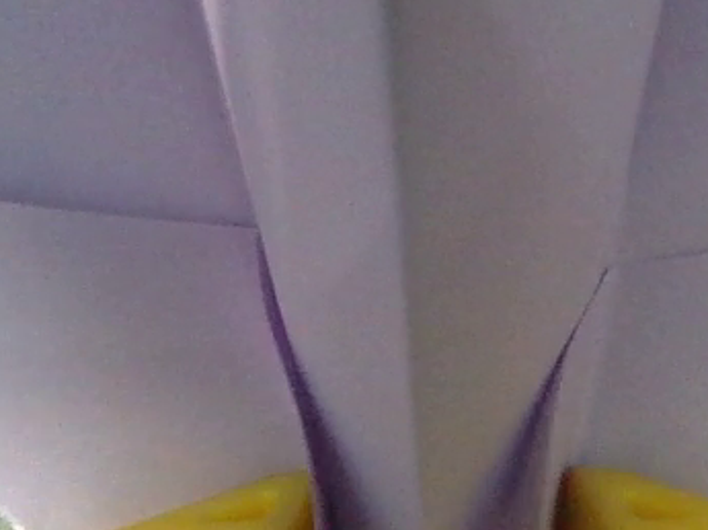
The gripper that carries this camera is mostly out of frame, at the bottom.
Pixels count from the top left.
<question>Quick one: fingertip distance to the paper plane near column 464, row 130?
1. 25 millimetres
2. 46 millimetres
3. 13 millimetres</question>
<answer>2.</answer>
